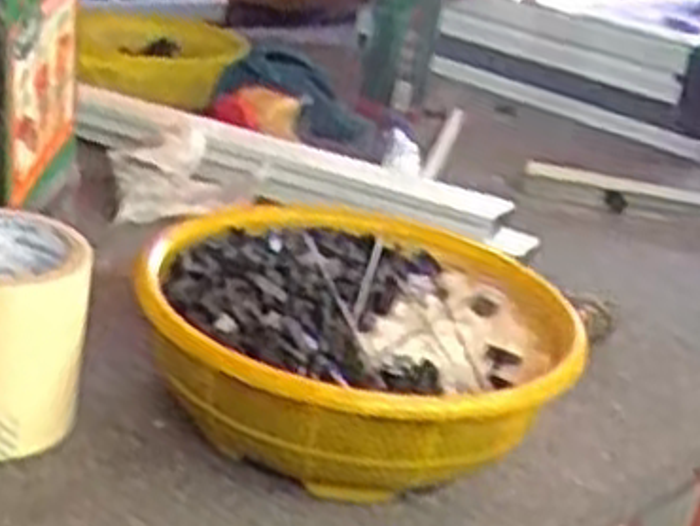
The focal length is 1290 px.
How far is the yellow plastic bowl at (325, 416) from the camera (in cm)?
69.3
